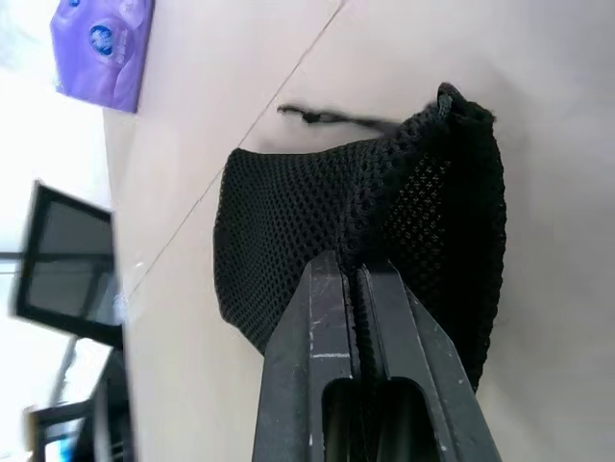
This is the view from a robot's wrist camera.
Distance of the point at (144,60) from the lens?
The point at (144,60) sits about 40.1 cm away.
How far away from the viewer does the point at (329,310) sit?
It's roughly 6.8 cm from the lens.
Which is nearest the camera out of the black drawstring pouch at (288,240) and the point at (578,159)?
I'd say the point at (578,159).
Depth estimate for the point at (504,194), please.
I'd say 9.5 cm.
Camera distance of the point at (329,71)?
Close to 17.4 cm.
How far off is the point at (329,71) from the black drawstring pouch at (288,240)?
My estimate is 8.6 cm.
